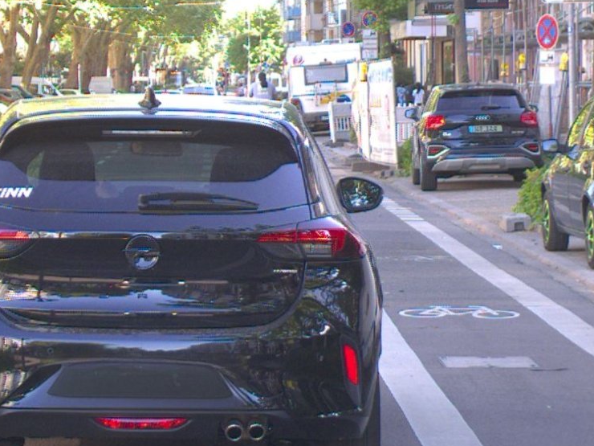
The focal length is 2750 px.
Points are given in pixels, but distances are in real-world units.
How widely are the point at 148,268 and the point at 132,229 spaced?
272 millimetres

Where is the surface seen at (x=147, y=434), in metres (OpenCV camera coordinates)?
(-0.48, 0.68, 8.93)

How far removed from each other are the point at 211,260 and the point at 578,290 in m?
12.8

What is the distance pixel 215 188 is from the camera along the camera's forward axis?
372 inches

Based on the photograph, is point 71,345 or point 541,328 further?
point 541,328

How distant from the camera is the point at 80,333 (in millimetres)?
9035

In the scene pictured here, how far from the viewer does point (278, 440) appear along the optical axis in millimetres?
8928

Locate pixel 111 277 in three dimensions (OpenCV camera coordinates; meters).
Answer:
(-0.60, 0.18, 8.98)

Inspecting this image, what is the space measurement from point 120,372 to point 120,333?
14 centimetres

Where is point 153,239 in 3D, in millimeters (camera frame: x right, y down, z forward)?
(-475, 52, 9137)

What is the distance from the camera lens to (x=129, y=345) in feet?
29.6

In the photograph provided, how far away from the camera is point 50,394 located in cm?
894

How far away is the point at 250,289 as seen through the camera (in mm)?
9035

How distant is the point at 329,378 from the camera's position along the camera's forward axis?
357 inches

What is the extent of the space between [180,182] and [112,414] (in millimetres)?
881

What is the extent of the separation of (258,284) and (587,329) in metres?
9.23

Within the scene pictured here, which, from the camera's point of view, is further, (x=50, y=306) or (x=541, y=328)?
(x=541, y=328)

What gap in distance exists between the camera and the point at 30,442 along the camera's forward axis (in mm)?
8855

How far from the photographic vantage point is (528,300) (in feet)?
66.2

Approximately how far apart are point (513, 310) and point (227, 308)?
413 inches
